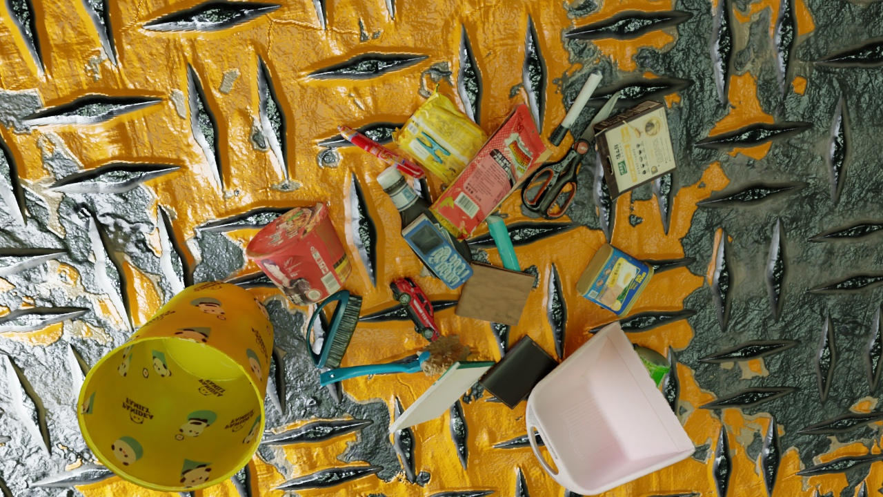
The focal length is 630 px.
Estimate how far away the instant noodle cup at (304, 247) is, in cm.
95.3
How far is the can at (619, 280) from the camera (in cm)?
105.7
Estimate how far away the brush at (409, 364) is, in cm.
103.6
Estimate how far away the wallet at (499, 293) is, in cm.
105.8
